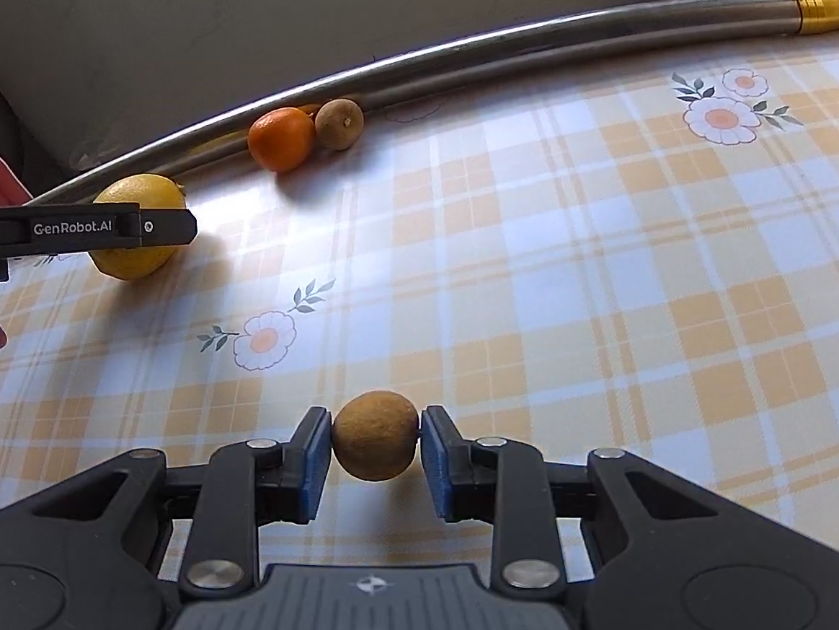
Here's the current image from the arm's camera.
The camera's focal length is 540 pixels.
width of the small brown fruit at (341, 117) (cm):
2.6
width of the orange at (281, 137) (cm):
3.9
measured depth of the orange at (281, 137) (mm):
285
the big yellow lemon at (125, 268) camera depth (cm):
27.0
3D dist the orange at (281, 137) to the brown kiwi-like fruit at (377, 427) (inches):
7.8
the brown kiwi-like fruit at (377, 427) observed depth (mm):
132
